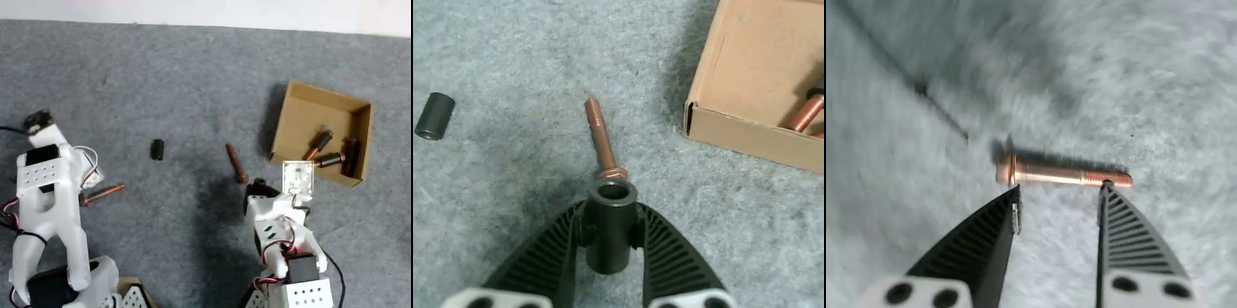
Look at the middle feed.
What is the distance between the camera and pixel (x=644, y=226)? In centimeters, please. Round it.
11 centimeters
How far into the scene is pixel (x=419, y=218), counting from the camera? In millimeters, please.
196 millimeters
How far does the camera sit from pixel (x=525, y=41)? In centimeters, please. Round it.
27 centimeters
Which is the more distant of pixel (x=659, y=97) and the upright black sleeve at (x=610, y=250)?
Pixel (x=659, y=97)
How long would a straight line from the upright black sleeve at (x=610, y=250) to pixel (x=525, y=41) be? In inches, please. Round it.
9 inches
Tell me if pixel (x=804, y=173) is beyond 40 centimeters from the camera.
No
